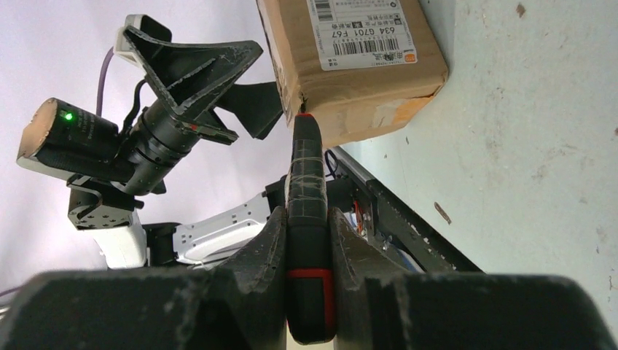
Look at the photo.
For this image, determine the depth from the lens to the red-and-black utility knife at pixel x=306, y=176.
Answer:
13.2 cm.
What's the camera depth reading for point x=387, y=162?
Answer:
40.1 cm.
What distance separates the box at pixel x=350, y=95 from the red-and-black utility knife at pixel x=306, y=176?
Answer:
11.1 cm.
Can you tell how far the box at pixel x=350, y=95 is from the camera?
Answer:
22.2 cm.
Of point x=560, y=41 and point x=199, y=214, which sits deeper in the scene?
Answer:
Point x=199, y=214.
